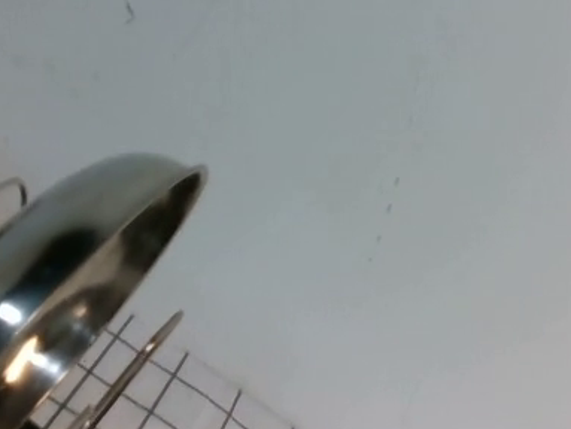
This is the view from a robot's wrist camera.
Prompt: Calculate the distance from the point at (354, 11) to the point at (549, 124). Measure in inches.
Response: My estimate is 5.1 in.

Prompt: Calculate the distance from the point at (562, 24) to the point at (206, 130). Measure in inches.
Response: My estimate is 9.0 in.

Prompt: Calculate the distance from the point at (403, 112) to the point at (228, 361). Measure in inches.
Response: My estimate is 9.5 in.

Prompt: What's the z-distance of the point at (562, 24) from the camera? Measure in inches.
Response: 19.1 in from the camera.

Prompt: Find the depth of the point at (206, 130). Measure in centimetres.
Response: Maybe 58.5 cm.

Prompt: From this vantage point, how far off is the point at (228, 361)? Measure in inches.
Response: Around 26.3 in.

